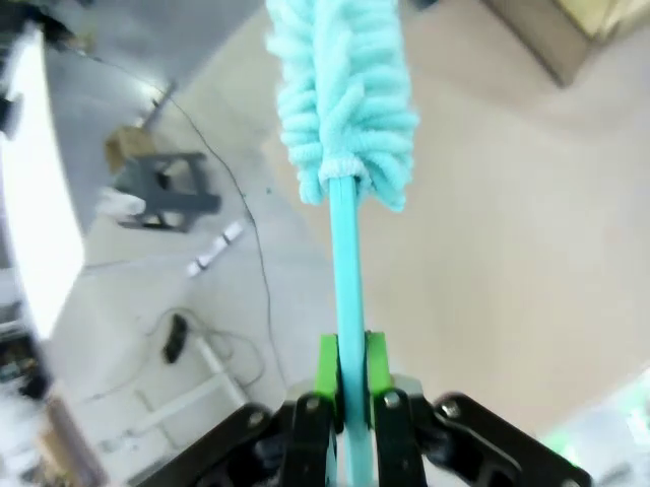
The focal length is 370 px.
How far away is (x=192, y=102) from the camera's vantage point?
5.708 feet

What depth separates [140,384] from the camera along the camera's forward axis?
2.202 metres

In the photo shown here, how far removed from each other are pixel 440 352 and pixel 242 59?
1629 millimetres

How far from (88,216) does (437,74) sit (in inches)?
103.16

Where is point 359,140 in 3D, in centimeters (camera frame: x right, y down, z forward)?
(1.0, -3.9, 12.7)

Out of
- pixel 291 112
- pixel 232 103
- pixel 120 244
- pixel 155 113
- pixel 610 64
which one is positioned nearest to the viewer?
pixel 291 112

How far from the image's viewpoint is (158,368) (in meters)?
2.084

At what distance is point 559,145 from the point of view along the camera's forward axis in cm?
38.3

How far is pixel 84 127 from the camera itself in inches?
87.50

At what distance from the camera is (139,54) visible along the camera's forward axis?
190.5cm

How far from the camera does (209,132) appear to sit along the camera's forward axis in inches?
67.14

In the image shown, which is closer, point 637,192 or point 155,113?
point 637,192

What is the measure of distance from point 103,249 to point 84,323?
2.501ft

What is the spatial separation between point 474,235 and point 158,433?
7.973 ft

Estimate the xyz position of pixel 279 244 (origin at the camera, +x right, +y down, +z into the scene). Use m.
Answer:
(-0.219, -0.026, 1.599)

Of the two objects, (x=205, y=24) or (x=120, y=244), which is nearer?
(x=205, y=24)

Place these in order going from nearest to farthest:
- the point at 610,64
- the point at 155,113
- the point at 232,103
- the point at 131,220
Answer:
the point at 610,64
the point at 131,220
the point at 232,103
the point at 155,113

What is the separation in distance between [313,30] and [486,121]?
1.194 ft

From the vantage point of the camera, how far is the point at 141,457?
2247mm

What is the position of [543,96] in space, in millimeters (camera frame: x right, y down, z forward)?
(268, -192, 382)

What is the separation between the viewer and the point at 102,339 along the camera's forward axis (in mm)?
2360

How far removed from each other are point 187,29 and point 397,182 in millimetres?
2158

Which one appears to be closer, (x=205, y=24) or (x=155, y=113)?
(x=205, y=24)
